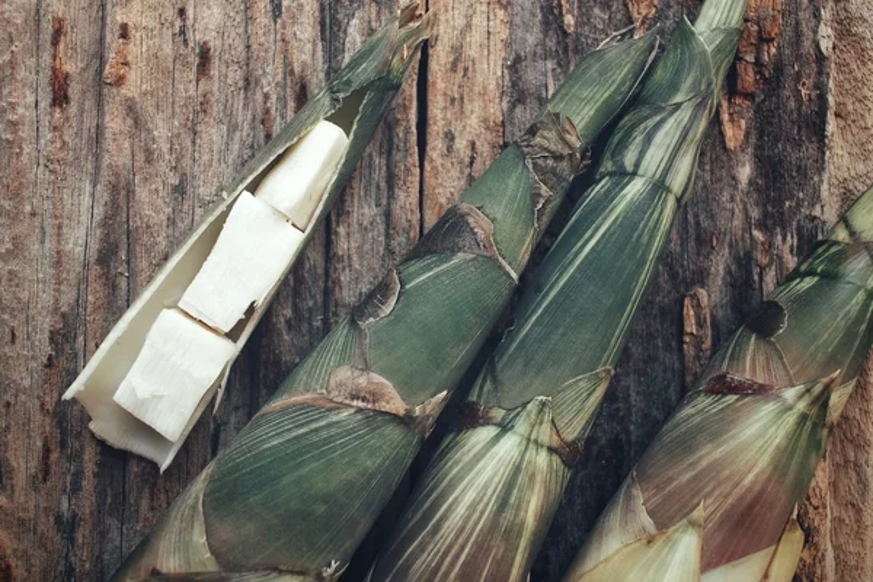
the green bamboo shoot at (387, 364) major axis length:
26.0cm
